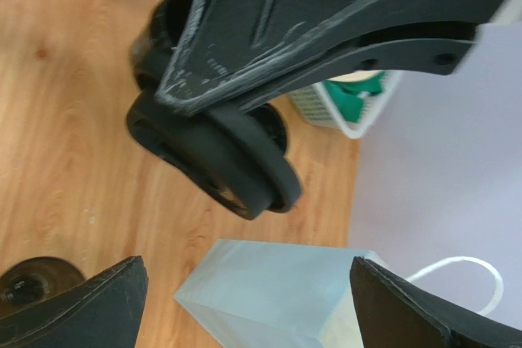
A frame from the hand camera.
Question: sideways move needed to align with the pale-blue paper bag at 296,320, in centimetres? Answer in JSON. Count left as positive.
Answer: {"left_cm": -4.3}

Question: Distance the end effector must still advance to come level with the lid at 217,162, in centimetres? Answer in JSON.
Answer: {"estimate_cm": 2.2}

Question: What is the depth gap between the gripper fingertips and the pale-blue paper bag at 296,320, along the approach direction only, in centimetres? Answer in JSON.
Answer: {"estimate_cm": 8.6}

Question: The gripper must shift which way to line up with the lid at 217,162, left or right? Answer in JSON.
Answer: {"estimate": "left"}

